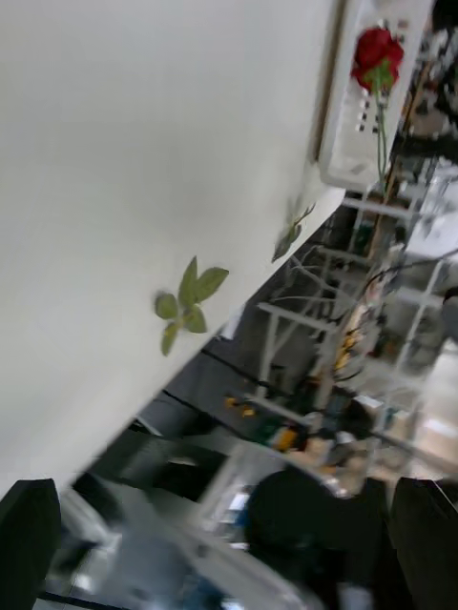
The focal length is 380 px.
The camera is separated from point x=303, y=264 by 389.0 centimeters.
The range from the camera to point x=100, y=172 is 28.1 centimeters.
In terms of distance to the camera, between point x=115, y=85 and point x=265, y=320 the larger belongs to point x=265, y=320.
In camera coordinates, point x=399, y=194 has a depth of 311.6 centimeters.
